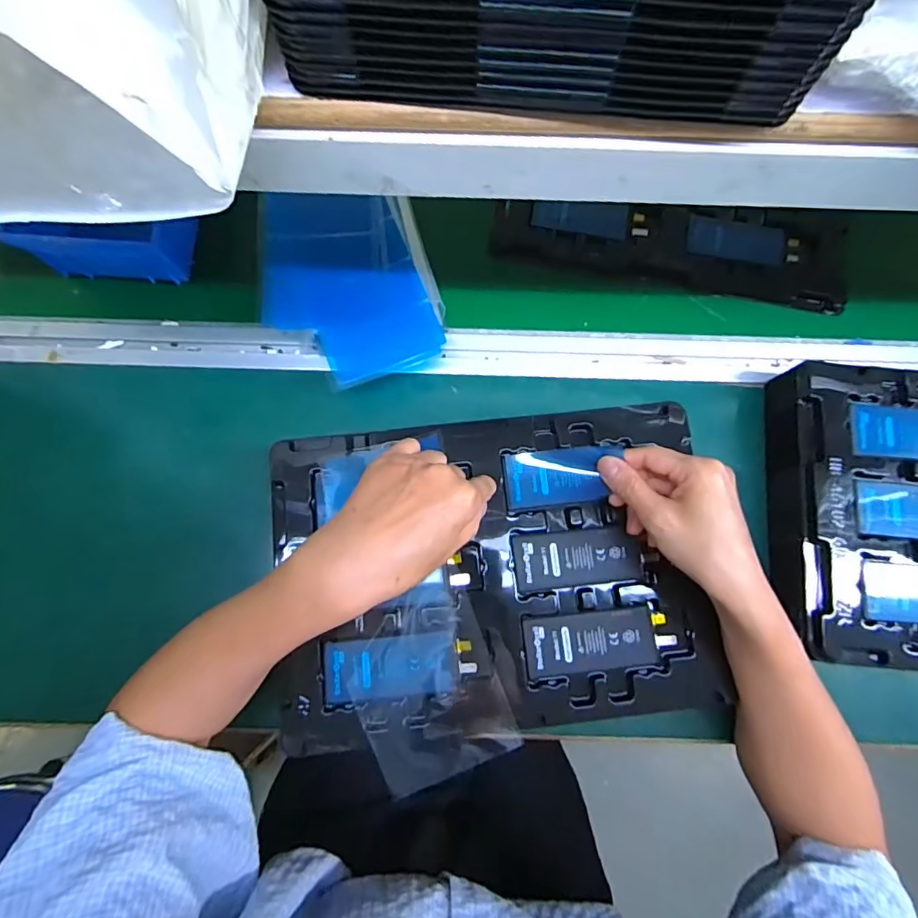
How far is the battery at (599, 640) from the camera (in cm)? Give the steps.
Opposite edges: (525, 653), (654, 634)
Physical size ≈ 9.8 cm
Size in the image = √((654 − 525)² + (653 − 634)²) = 130 px
Focal length ≈ 500 px
Depth = focal length × physical size ÷ size in the image = 500 × 9.8 ÷ 130 = 37.7 cm
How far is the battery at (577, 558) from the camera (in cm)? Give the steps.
Opposite edges: (513, 566), (641, 553)
Physical size ≈ 9.9 cm
Size in the image = √((641 − 513)² + (566 − 553)²) = 129 px
Depth = focal length × physical size ÷ size in the image = 500 × 9.9 ÷ 129 = 38.4 cm
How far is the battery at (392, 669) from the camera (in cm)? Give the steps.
Opposite edges: (323, 675), (461, 661)
Physical size ≈ 10.1 cm
Size in the image = √((461 − 323)² + (675 − 661)²) = 139 px
Depth = focal length × physical size ÷ size in the image = 500 × 10.1 ÷ 139 = 36.3 cm
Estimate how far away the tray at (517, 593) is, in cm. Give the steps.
Opposite edges: (287, 662), (726, 662)
Physical size ≈ 33.3 cm
Size in the image = 726 − 287 = 439 px
Depth = focal length × physical size ÷ size in the image = 500 × 33.3 ÷ 439 = 37.9 cm
